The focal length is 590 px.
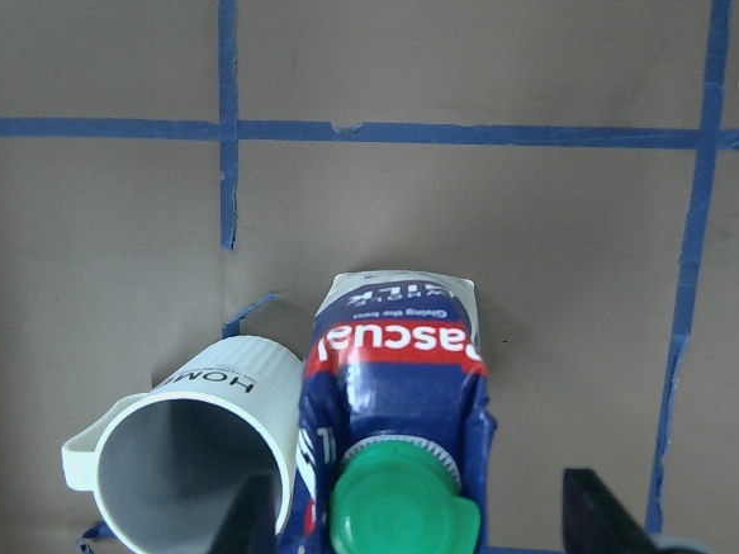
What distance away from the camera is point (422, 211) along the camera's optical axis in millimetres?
311

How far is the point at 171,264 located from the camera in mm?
327

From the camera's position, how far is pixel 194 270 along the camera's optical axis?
0.327 metres

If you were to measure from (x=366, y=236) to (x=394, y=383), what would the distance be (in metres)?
0.174

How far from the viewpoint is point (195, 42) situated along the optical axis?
0.305 metres

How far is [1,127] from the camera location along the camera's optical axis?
0.321m

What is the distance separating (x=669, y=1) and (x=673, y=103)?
0.048 m

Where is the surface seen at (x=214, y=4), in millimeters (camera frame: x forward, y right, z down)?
(301, -79, -139)

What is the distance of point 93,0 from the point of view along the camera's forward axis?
1.000 ft

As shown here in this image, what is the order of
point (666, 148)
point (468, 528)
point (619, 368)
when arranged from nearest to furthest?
point (468, 528), point (666, 148), point (619, 368)

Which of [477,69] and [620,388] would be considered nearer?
[477,69]

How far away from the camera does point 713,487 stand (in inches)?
12.85

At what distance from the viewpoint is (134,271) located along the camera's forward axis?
0.330 m

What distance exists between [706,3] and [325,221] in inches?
8.48

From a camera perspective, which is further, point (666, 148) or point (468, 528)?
point (666, 148)

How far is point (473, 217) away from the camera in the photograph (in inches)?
12.20

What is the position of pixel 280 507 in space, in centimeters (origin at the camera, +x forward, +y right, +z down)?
(24.6, -3.7, 9.6)

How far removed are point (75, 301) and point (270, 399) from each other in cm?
14.8

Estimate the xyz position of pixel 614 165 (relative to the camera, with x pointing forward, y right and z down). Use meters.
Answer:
(0.300, 0.124, -0.057)

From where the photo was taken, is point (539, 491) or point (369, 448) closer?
point (369, 448)

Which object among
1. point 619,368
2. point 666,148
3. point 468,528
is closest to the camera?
point 468,528

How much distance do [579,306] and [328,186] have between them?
0.148m
